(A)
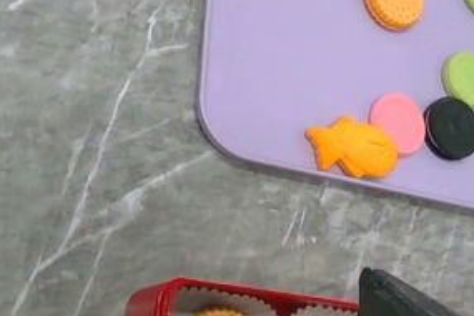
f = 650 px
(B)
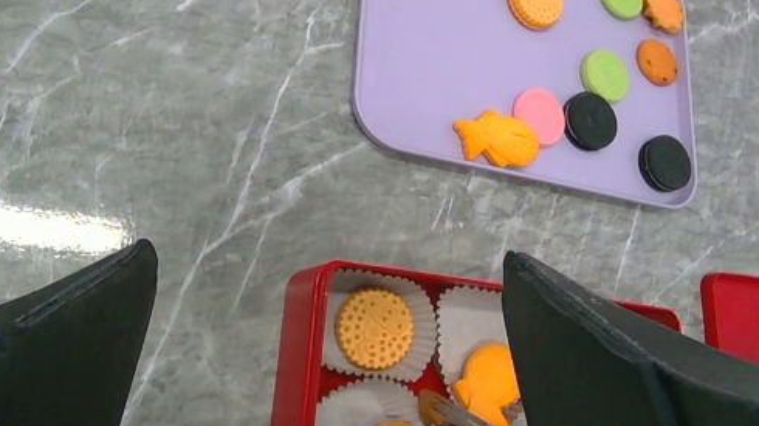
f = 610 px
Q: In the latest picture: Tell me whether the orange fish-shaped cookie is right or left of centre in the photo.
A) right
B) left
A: A) right
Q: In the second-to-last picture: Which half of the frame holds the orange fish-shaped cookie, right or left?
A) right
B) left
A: A) right
